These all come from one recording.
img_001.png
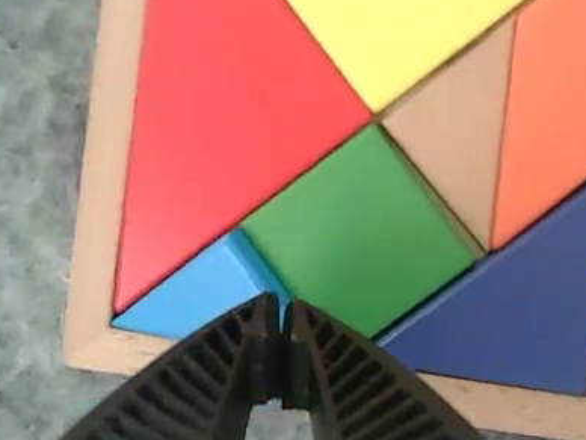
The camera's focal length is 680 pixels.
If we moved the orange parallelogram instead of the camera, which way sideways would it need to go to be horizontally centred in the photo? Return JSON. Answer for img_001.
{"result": "left"}
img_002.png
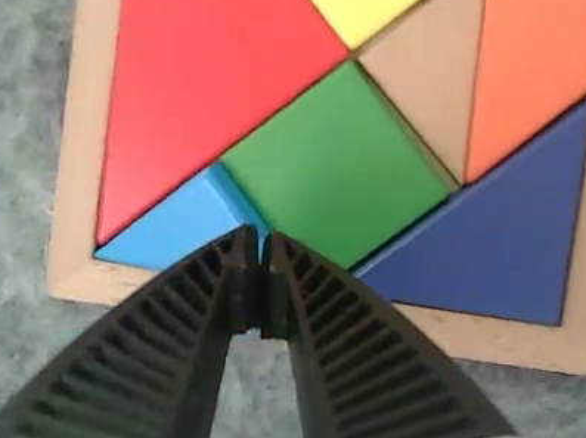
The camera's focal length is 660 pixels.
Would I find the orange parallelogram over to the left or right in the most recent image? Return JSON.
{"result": "right"}
